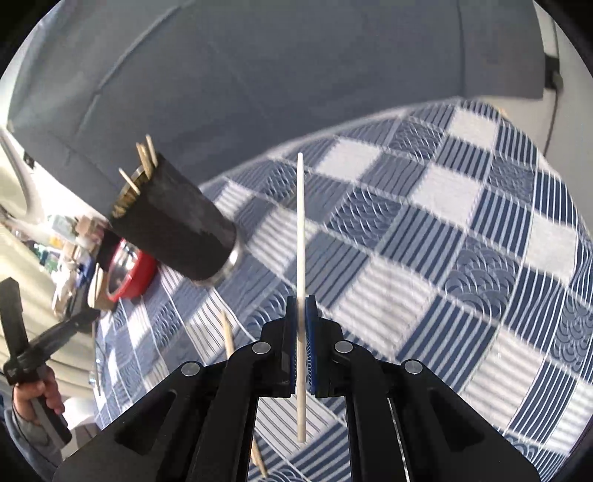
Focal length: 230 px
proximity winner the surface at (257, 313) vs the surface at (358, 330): The surface at (358, 330)
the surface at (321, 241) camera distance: 0.258 m
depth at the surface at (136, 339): 0.327 m
